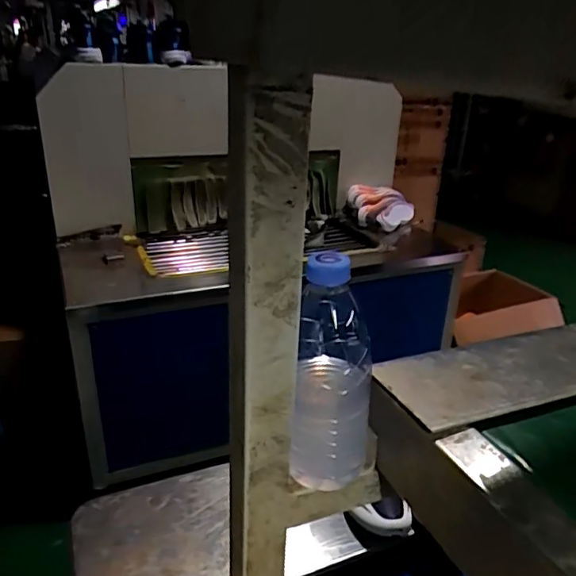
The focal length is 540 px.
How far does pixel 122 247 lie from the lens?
170.5 cm

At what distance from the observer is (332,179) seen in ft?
6.351

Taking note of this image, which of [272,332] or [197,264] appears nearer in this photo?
[272,332]

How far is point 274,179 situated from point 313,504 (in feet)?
0.924

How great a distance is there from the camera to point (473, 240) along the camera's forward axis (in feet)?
7.834

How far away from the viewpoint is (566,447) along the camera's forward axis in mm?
379

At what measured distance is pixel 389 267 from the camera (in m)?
1.654

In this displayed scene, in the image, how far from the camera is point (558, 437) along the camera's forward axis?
386mm

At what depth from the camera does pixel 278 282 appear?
35.0 centimetres

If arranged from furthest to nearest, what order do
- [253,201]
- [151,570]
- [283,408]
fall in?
[151,570], [283,408], [253,201]

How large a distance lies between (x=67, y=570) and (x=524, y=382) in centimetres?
146.0

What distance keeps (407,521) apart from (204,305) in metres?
0.860

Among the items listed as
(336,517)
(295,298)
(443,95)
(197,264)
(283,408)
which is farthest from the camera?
(443,95)

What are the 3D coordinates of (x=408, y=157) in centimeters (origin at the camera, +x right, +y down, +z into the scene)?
(54.9, -59.6, 245.2)

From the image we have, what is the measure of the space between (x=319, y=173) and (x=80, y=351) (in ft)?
3.098

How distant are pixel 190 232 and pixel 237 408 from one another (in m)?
1.490

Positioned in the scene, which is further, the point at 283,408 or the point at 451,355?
the point at 451,355

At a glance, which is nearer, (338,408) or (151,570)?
(338,408)

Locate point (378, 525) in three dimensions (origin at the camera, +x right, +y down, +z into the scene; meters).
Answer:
(0.123, 0.324, 0.733)

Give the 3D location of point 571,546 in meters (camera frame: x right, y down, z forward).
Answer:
(0.160, 0.146, 0.304)

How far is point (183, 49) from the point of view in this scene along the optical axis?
56.19 inches

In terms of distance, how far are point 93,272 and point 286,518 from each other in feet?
3.917

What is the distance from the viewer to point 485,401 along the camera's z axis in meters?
0.411
